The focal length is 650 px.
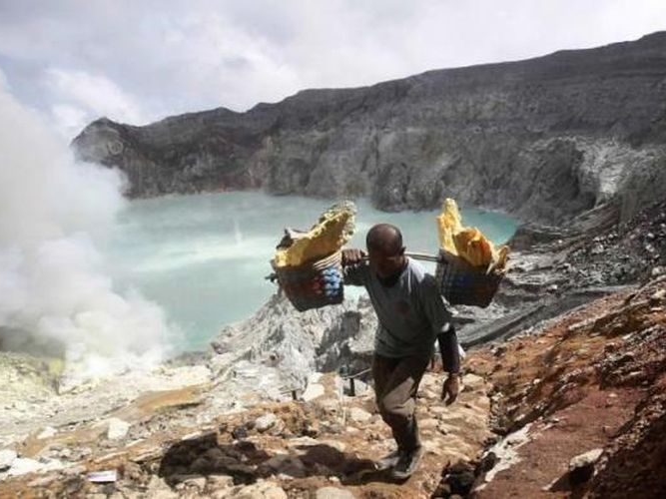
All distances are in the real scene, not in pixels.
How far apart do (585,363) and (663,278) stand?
2.38m

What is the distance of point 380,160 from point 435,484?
32452 millimetres

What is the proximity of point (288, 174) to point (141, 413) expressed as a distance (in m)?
31.1

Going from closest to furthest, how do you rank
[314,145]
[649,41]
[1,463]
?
1. [1,463]
2. [649,41]
3. [314,145]

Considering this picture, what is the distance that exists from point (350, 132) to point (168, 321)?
67.8ft

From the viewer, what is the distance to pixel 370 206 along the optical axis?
35174 millimetres

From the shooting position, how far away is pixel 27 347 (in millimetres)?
17715

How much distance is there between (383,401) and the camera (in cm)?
355

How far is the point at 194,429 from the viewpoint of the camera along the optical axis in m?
5.34

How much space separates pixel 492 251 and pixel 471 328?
21.8ft

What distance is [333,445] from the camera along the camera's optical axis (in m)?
4.29

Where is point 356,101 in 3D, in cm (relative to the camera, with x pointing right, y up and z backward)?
(140, 868, -3790)

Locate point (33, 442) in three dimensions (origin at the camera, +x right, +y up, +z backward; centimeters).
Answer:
(-407, -263, -883)

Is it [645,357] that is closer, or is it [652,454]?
[652,454]

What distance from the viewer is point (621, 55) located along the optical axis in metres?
28.3

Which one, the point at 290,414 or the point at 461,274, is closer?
the point at 461,274

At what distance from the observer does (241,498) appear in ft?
11.7

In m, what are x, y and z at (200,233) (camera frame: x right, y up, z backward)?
(-6.56, 0.82, -32.05)

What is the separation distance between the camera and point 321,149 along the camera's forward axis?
38756 mm

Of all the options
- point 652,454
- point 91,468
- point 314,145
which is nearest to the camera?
point 652,454

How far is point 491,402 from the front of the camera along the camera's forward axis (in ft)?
16.8

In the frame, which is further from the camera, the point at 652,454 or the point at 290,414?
the point at 290,414

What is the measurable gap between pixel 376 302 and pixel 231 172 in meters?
39.0
